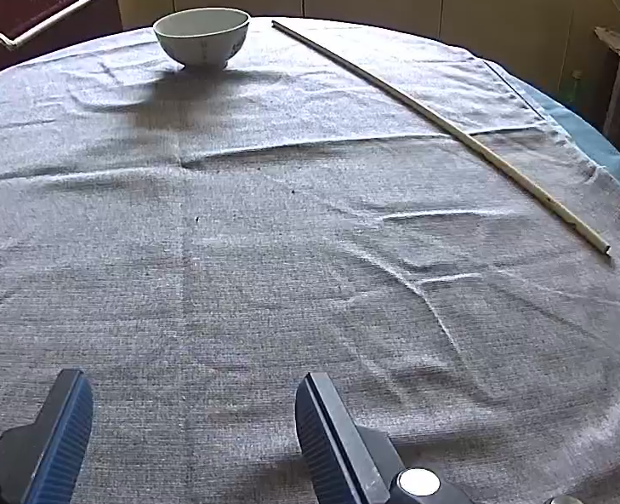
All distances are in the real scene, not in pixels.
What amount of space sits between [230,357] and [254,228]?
11.4cm

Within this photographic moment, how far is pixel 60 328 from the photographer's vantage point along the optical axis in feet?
0.985

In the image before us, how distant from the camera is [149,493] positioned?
22.8 centimetres

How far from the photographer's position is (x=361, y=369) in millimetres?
291

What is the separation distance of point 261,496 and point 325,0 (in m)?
1.498

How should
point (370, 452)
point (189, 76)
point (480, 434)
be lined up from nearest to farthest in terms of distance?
point (370, 452)
point (480, 434)
point (189, 76)

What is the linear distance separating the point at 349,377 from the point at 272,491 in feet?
0.259

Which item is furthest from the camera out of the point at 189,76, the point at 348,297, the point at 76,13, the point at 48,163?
the point at 76,13

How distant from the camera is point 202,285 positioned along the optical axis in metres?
0.334

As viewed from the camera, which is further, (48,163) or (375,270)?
(48,163)

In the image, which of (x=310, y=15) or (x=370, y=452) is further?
(x=310, y=15)

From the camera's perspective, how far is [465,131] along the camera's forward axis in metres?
0.493

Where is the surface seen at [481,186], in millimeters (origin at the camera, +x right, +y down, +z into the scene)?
(149, -54, 429)

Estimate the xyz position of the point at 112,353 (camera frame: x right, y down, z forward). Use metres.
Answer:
(-0.114, 0.061, 0.289)

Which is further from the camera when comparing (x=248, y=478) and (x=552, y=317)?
(x=552, y=317)

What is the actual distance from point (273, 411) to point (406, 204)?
20.3cm

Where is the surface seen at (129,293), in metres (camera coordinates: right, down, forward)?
(-0.116, 0.027, 0.325)

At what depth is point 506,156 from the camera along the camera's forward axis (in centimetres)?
46.4

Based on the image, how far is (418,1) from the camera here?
140.5 centimetres

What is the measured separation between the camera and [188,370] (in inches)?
11.21

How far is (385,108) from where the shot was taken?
1.724 ft

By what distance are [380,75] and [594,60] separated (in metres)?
1.210

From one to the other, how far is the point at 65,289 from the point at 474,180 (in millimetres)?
336
